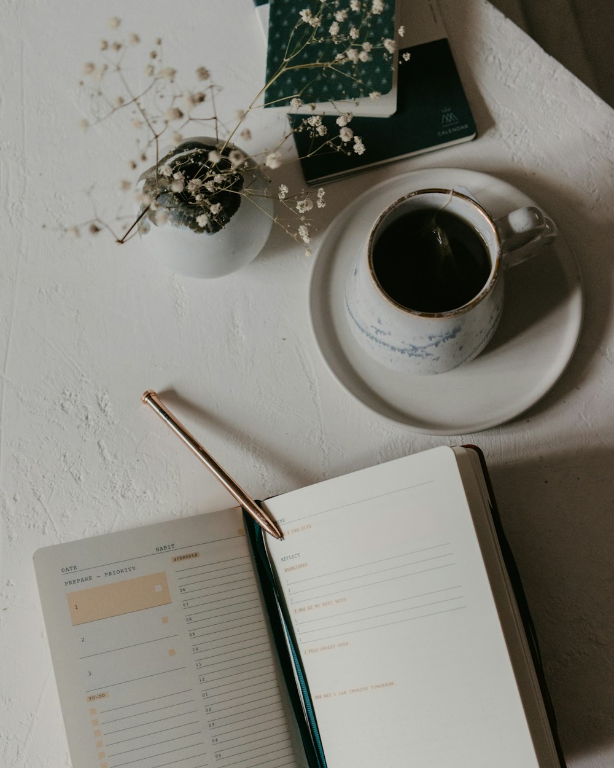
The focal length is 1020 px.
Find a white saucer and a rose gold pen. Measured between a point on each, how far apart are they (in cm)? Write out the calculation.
White saucer: at (509, 348), depth ≈ 68.6 cm
Rose gold pen: at (212, 464), depth ≈ 68.8 cm
Gap across the image ≈ 21.6 cm
Depth gap = 68.8 − 68.6 = 0.2 cm
Distance = √(gap across the image² + depth gap²) = √(21.6² + 0.2²) = 21.6 cm
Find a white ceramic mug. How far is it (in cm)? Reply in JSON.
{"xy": [450, 325], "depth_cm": 60.7}
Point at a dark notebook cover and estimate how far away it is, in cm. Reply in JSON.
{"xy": [404, 128], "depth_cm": 71.0}
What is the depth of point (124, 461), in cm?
70.6
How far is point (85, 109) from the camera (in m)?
0.73
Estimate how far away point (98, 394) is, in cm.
71.2
